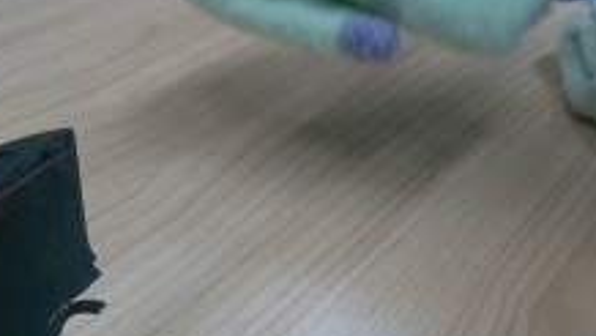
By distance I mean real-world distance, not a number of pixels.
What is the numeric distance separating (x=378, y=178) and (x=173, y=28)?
14.4 centimetres

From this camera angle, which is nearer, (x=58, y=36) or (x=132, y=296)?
(x=132, y=296)

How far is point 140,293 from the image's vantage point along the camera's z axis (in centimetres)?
16.5

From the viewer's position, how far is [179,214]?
18.7cm

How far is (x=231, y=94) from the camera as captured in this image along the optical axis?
0.240 meters

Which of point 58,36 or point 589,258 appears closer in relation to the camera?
point 589,258

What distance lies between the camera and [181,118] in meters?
0.228

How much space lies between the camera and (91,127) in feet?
0.741

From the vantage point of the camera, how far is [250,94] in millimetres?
239

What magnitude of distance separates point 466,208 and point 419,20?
0.200 feet

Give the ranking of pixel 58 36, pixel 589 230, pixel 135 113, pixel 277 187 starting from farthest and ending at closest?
1. pixel 58 36
2. pixel 135 113
3. pixel 277 187
4. pixel 589 230

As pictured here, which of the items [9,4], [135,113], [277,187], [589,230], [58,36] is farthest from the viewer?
[9,4]

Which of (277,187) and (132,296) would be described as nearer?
(132,296)

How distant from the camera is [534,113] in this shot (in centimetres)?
22.0

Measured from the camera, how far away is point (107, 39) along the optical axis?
11.06 inches

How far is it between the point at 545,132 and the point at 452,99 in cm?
3.7

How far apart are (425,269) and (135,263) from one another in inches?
3.23

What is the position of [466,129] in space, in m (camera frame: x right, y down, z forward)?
(0.061, -0.014, 0.214)

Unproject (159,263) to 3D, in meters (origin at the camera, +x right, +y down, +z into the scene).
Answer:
(-0.039, 0.027, 0.172)

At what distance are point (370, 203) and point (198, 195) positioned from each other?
0.181 feet

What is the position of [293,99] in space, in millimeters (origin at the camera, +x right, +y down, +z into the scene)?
(-2, -27, 234)

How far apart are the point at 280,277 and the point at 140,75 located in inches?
5.05

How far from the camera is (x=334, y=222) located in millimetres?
181
